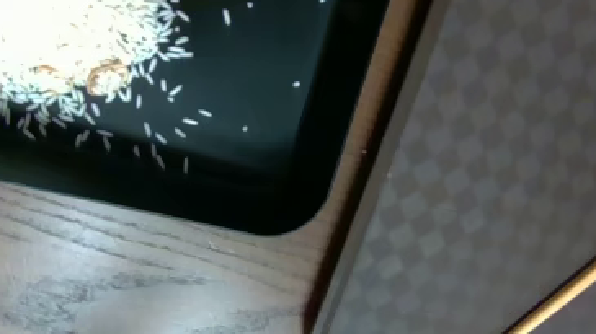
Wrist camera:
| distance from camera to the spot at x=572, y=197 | 297 mm. |
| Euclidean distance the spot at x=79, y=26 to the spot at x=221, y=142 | 80 mm. |
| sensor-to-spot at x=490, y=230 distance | 291 mm. |
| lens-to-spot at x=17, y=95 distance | 222 mm. |
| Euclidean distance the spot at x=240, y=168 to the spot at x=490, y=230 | 139 mm. |
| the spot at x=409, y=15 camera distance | 256 mm. |
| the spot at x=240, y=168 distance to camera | 253 mm. |
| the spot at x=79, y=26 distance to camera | 221 mm. |
